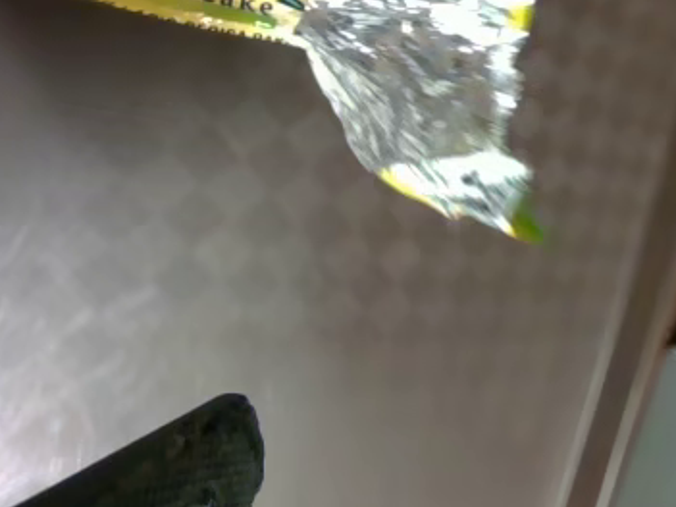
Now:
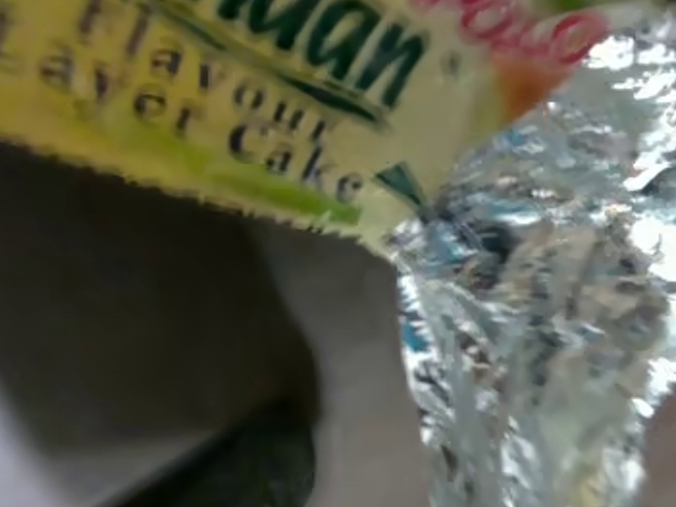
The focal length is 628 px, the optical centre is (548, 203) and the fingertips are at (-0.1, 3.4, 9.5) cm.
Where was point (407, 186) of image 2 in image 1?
[295, 3]
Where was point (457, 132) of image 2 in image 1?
out of view
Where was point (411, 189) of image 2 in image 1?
[298, 4]
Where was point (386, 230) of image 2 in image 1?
[292, 28]
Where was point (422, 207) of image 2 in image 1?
[307, 13]
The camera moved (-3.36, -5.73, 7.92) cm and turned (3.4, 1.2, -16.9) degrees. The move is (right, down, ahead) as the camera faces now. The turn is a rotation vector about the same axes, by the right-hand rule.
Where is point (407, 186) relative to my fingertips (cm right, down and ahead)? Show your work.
Match in image 1: (295, 3)
Lens distortion: small
Corrected for the turn = (295, 3) rotated by (-3.4, -1.2, 16.9) degrees = (348, -24)
Disparity in y = -24 − 186 = -210 px
Pixels from centre = -24 − 203 = -227 px
Depth = (focal length × move down − pixels from centre × move ahead) ÷ disparity = (628 × (-5.73) − (-227) × 7.92) ÷ (-210) = (-3598.44 − (-1797.84)) ÷ (-210) = -1800.6 ÷ (-210) = 8.6 cm
Right of the camera = (x − centre x) × depth ÷ focal length = (407 − 548) × 8.6 ÷ 628 = -1.9 cm
Down from the camera = (y − centre y) × depth ÷ focal length = (186 − 203) × 8.6 ÷ 628 = -0.2 cm
Offset = (right, down, depth) − fingertips = (-1.9, -0.2, 8.6) − (-0.1, 3.4, 9.5) = (-1.8, -3.6, -0.9) cm
Between the fingers? no
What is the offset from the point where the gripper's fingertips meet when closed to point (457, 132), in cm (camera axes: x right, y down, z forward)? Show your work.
Match in image 1: out of view, so can't triangulate
Estimated depth ≈ 7.6 cm
Right of the camera = (x − centre x) × depth ÷ focal length = (457 − 548) × 7.6 ÷ 628 = -1.1 cm
Down from the camera = (y − centre y) × depth ÷ focal length = (132 − 203) × 7.6 ÷ 628 = -0.9 cm
Offset = (right, down, depth) − fingertips = (-1.1, -0.9, 7.6) − (-0.1, 3.4, 9.5) = (-1.0, -4.3, -1.9) cm
Between the fingers? no
